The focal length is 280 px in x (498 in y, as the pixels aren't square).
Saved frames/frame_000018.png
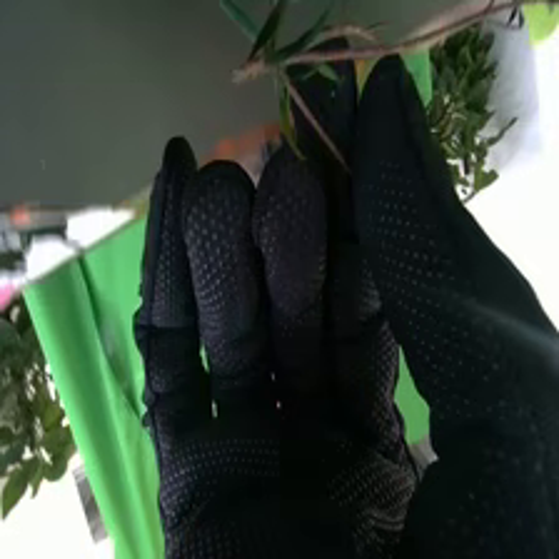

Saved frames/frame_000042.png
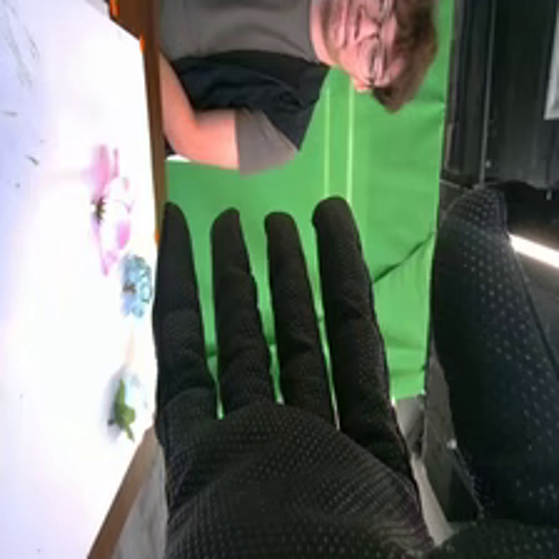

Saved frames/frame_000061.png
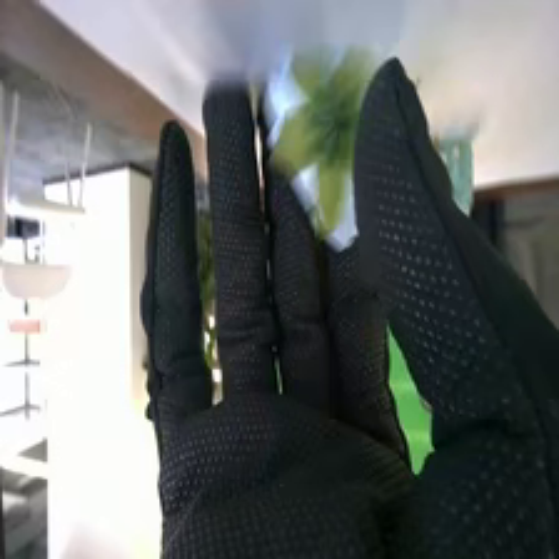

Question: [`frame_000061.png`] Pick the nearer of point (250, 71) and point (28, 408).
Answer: point (250, 71)

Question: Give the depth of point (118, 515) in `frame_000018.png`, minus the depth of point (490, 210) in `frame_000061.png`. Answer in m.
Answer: 0.8 m

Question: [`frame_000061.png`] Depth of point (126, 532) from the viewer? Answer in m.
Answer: about 3.0 m

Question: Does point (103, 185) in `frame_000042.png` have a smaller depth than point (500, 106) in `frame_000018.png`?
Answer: yes

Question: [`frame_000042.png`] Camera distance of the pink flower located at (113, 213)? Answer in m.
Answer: about 0.3 m

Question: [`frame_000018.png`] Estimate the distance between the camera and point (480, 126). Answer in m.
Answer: about 3.3 m

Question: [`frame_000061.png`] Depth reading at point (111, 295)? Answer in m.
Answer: about 3.0 m

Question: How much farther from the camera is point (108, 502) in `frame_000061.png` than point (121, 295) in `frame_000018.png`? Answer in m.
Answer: 1.7 m

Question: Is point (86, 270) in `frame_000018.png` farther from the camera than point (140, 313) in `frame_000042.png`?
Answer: yes

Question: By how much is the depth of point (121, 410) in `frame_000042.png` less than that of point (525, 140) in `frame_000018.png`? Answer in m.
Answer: 2.8 m

